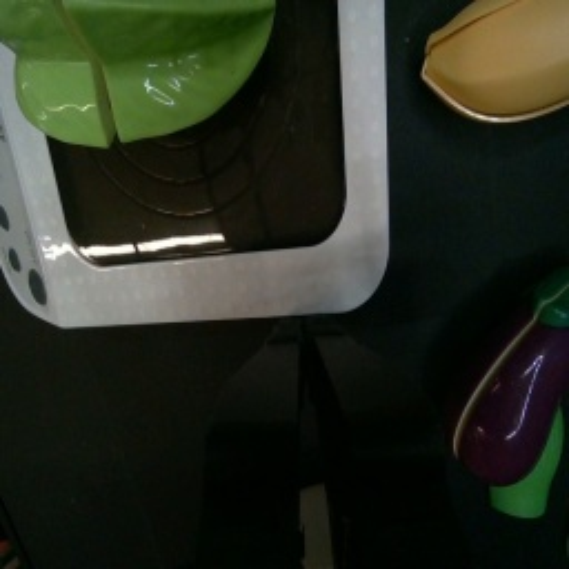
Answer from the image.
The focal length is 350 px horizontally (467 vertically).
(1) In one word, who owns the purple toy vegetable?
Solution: Unknown
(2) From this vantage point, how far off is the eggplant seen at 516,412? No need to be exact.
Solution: approximately 132 mm
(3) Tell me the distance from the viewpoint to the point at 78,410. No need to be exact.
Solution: approximately 194 mm
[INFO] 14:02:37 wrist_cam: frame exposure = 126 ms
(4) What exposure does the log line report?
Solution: The log line reports an exposure of 126 ms.
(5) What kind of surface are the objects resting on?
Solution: A dark, nearly black surface.
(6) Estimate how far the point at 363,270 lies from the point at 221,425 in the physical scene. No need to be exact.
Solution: approximately 88 mm
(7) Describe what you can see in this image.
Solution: A glossy toy eggplant with a green top lies at the right, and a tan, shell-like object is above it near the corner. At the upper left, a green leafy toy rests on a dark panel with a pale grey frame and curved lines on it. Dark gripper fingers reach in from the bottom.
